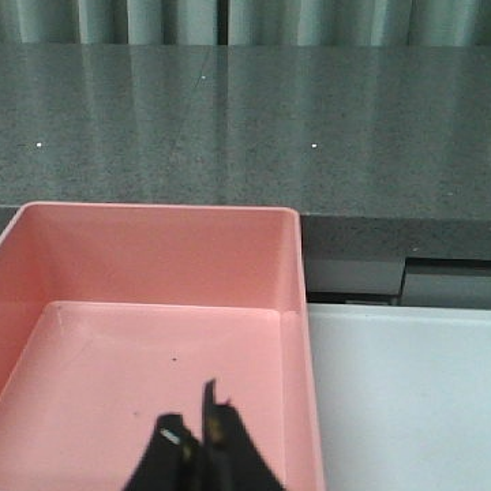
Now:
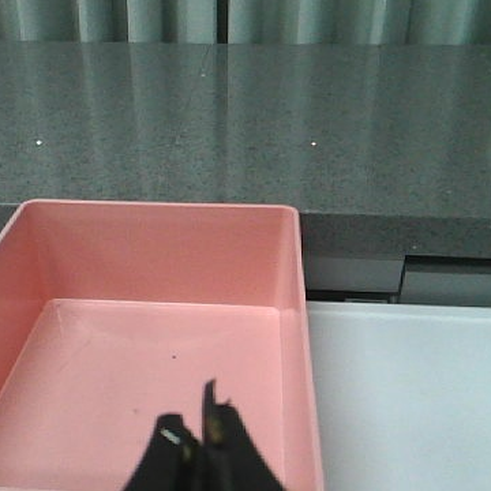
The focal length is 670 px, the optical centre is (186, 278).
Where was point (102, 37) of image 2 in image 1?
[103, 39]
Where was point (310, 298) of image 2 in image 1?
[311, 300]
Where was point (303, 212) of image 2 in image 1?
[304, 214]
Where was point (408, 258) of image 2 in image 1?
[409, 260]
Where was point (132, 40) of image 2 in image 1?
[133, 42]
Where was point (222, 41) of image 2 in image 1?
[223, 43]
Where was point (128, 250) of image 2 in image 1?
[129, 252]
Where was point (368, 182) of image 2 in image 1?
[369, 183]
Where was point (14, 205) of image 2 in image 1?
[14, 207]
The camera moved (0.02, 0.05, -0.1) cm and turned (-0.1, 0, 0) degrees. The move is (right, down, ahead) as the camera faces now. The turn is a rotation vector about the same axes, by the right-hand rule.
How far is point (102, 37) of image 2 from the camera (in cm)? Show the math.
In image 1: (103, 39)
Lens distortion: small
Corrected for the turn = (103, 39) rotated by (0.1, 0, 0) degrees = (103, 38)
Shift in x = 103 - 102 = 1 px, too small to triangulate
Depth ~ 115.9 cm
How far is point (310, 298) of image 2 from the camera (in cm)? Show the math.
In image 1: (311, 300)
Lens distortion: small
Corrected for the turn = (311, 300) rotated by (0.1, 0, 0) degrees = (311, 299)
Shift in x = 311 - 310 = 1 px, too small to triangulate
Depth ~ 64.6 cm
